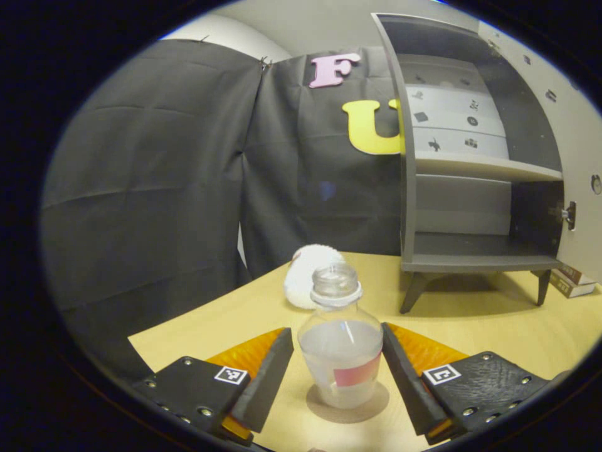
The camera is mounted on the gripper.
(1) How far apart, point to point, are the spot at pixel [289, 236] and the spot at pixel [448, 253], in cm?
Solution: 95 centimetres
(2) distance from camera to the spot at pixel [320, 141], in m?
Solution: 1.03 metres
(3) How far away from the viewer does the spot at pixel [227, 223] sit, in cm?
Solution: 118 centimetres
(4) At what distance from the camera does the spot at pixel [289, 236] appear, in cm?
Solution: 125 centimetres
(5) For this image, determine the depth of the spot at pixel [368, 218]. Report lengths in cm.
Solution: 100 centimetres
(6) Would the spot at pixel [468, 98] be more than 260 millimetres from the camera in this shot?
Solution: yes
